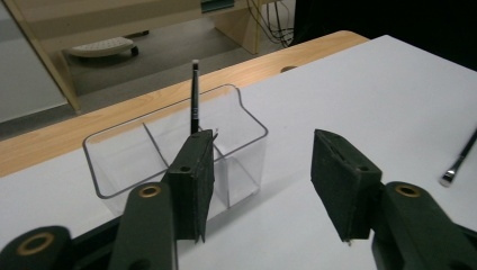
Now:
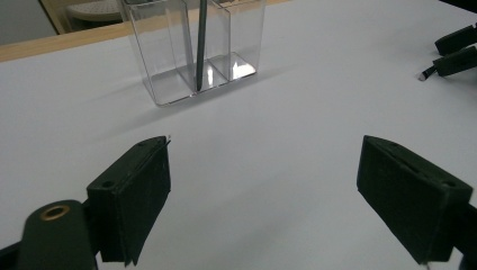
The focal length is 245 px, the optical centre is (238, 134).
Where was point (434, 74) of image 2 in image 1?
[460, 176]
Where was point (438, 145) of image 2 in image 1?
out of view
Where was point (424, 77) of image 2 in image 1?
[447, 181]
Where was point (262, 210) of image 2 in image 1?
out of view
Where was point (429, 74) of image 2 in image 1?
[452, 177]
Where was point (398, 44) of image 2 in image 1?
[412, 128]
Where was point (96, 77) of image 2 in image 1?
[75, 204]
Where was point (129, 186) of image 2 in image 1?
on the gripper
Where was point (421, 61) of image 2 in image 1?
[441, 154]
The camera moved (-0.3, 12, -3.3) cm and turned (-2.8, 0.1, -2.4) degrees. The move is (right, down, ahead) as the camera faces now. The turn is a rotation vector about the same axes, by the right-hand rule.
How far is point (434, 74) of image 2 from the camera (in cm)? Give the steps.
In image 1: (460, 176)
Lens distortion: small
Corrected for the turn = (460, 176) rotated by (2.8, -0.1, 2.4) degrees = (456, 173)
Disparity in y = 173 - 74 = 99 px
Pixels from centre = 173 - 134 = 39 px
Depth = (focal length * move down - pixels from centre * move ahead) / disparity = (245 * 12 - 39 * (-3.3)) / 99 = (2940 - (-128.7)) / 99 = 3068.7 / 99 = 31.0 cm
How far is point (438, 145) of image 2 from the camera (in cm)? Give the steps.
In image 1: out of view, so can't triangulate
Estimated depth: about 23.0 cm
